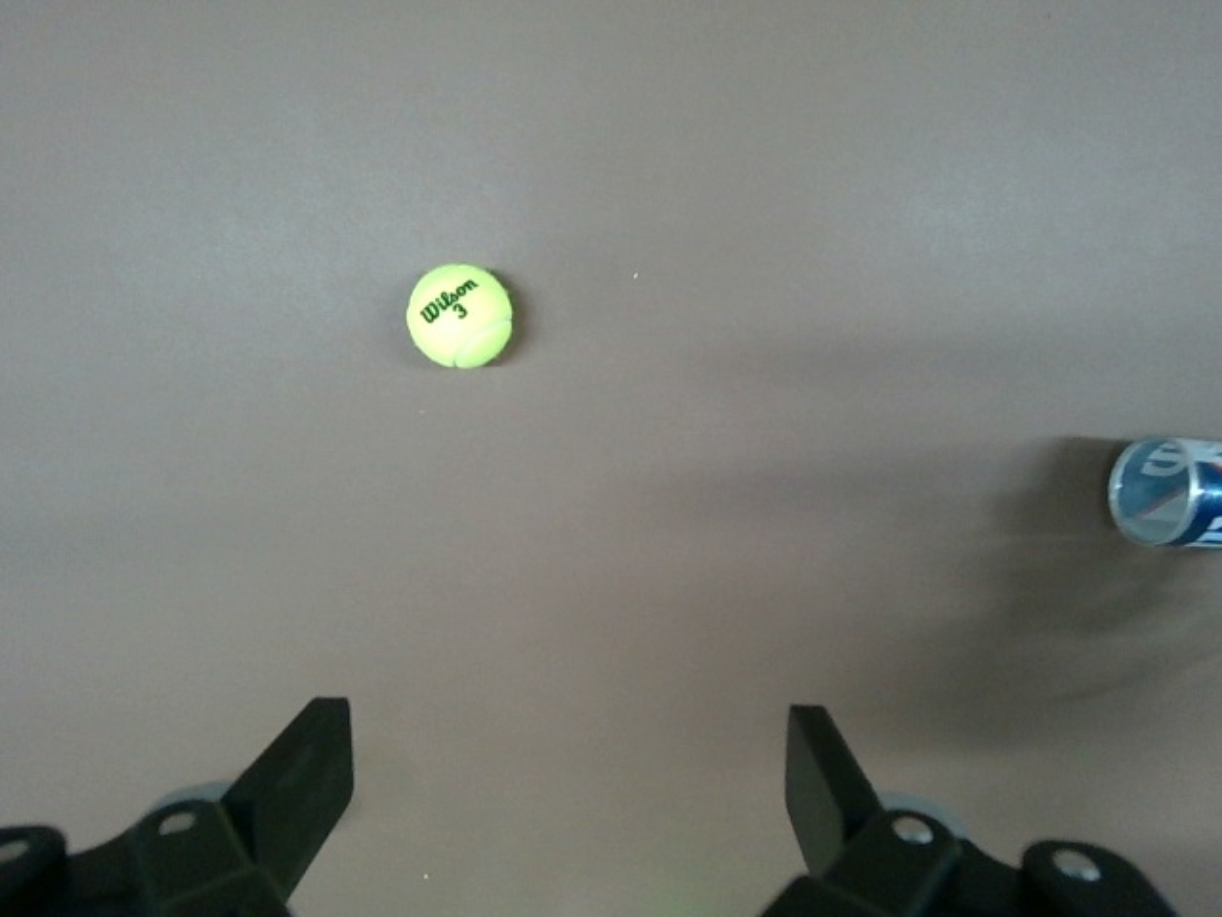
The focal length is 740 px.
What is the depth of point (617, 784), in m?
0.62
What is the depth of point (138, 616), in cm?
57.5
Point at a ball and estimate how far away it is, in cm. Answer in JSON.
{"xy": [459, 318], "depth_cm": 46.8}
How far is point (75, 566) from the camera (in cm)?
56.5
